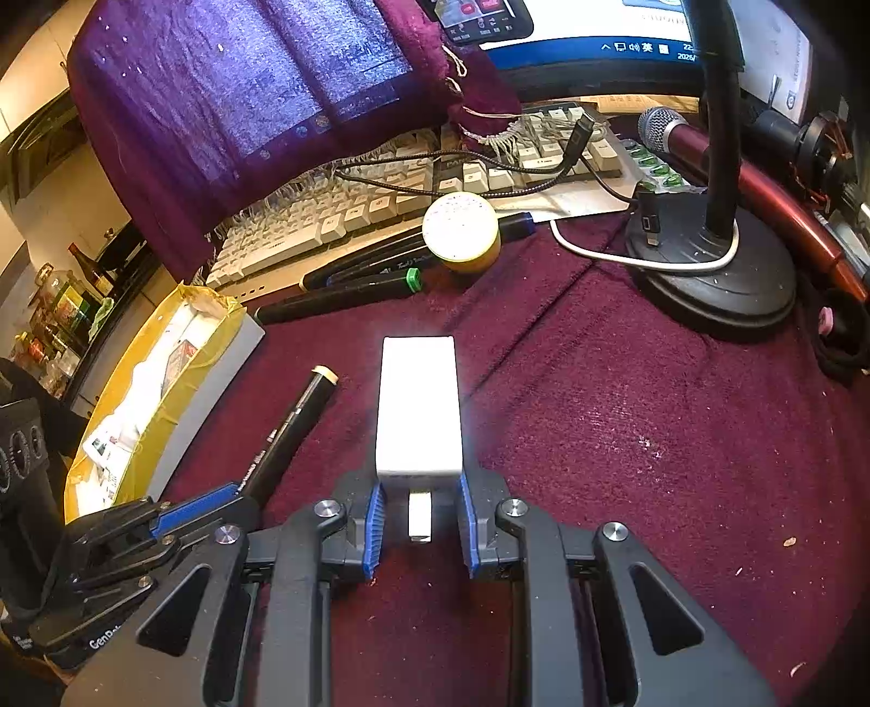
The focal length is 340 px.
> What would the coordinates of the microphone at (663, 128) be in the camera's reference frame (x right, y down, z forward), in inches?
(7.5, -7.0, 6.4)
